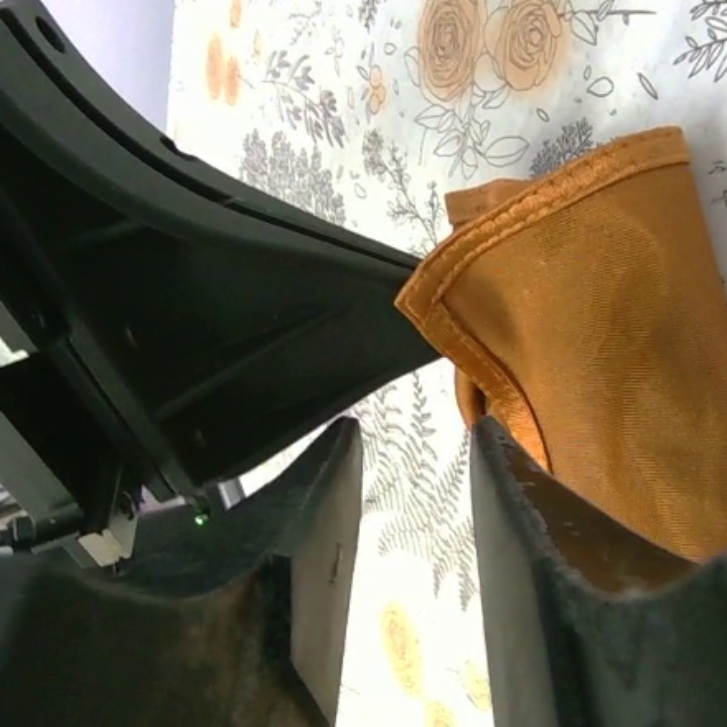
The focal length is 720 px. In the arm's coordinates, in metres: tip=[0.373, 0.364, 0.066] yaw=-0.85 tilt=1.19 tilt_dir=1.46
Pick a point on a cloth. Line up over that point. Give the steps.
Cloth: at (569, 302)
Spot straight below the gripper: (540, 408)
Offset right in the image ≈ 0.010 m
Offset up in the image ≈ 0.025 m
Image right, in the arm's axes = (cos(yaw), sin(yaw)) = (cos(-0.85), sin(-0.85)) = (0.660, -0.751)
Image up, in the arm's axes = (-sin(yaw), cos(yaw)) = (0.751, 0.660)
Move = offset right * image right + offset up * image up = 0.010 * (0.660, -0.751) + 0.025 * (0.751, 0.660) = (0.025, 0.009) m
Goal = tip + move = (0.373, 0.364) + (0.025, 0.009) = (0.398, 0.373) m
Distance to move = sqrt(0.025^2 + 0.009^2) = 0.027 m
Lined up before moving (within 0.02 m)? 0.027 >= 0.02, so no
